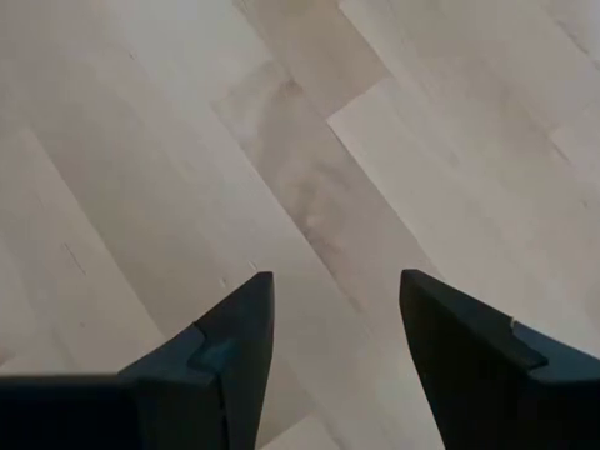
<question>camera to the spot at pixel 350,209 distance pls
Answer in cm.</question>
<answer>22.5</answer>
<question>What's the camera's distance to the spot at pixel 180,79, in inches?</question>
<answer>9.4</answer>
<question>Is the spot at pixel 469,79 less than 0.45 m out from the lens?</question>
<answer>Yes.</answer>
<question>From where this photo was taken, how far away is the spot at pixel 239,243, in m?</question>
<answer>0.225</answer>
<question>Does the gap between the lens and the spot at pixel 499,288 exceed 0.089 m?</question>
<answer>Yes.</answer>
